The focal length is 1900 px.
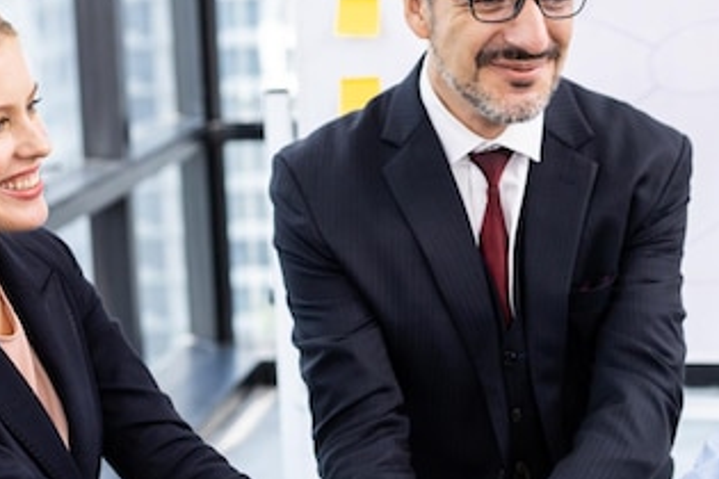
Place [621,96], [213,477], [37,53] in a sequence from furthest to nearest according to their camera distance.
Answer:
[37,53]
[621,96]
[213,477]

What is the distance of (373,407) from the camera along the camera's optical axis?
2.54 meters

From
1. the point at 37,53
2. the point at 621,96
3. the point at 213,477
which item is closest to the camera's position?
the point at 213,477

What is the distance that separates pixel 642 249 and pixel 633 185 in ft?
0.30

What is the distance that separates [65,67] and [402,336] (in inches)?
129

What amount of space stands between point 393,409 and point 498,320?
7.3 inches

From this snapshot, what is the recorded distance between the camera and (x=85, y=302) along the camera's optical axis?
2385 millimetres

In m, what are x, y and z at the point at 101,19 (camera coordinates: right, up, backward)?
(-0.76, 0.65, -5.68)

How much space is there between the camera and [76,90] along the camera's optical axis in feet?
18.8

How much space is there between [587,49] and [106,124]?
200 cm

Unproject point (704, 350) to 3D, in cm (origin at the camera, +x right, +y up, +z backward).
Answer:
(76, -25, -418)

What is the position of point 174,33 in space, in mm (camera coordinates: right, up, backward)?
(-636, 711, -6611)

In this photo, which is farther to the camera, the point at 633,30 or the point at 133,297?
the point at 133,297

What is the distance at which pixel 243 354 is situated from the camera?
6.81m

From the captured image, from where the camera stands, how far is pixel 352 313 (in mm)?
2586

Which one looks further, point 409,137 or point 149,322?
point 149,322

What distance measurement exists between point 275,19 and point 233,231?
2.55ft

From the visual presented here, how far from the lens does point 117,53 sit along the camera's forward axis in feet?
18.8

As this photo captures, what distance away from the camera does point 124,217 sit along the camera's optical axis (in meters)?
5.92

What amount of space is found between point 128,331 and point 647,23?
2.37 meters

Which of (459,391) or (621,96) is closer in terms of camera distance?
(459,391)

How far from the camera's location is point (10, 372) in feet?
7.05

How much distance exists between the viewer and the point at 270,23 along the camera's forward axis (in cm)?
678
